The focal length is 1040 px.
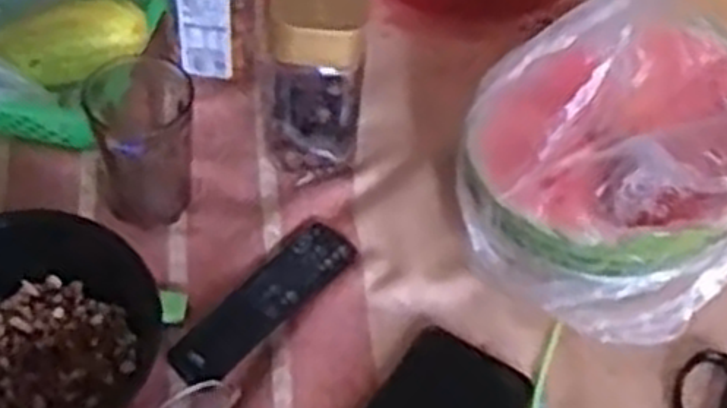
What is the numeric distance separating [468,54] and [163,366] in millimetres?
361

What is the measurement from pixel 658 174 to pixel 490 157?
10.7 cm

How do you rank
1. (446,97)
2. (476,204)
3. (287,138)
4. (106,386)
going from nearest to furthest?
(106,386)
(476,204)
(287,138)
(446,97)

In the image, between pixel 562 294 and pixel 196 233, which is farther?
pixel 196 233

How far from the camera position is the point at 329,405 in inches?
25.97

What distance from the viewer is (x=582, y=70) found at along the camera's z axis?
0.63 meters

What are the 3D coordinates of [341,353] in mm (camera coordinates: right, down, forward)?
(-15, 95, 679)

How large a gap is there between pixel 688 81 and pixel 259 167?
291 millimetres

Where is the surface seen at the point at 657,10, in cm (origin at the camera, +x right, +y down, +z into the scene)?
(17.6, -11.9, 66.9)

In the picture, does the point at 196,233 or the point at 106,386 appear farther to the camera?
the point at 196,233

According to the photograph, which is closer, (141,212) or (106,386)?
(106,386)

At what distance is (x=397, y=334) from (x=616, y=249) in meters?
0.16

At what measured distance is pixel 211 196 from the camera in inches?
30.03

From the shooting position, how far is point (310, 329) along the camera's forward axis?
0.69 m

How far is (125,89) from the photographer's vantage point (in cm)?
72.3

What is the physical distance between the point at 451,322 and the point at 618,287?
0.375 feet

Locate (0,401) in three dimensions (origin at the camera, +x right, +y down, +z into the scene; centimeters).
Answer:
(-21.8, 12.0, 61.1)

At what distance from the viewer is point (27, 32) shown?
729 millimetres

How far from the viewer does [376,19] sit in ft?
2.78

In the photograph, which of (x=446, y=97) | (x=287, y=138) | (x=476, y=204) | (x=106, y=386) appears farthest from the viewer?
(x=446, y=97)

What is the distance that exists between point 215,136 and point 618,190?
311 mm

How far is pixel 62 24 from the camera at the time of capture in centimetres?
71.3

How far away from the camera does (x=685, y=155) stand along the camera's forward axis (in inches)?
23.98
